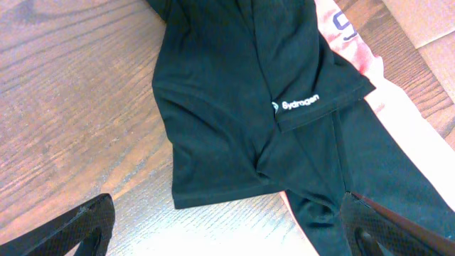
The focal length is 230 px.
The pink-red garment located at column 421, row 142 - right of the hand or not? (Y/N)
Y
For this frame, decide whether the end effector is aligned with the small white logo located at column 297, row 103 to within 50 mm. (Y/N)
N
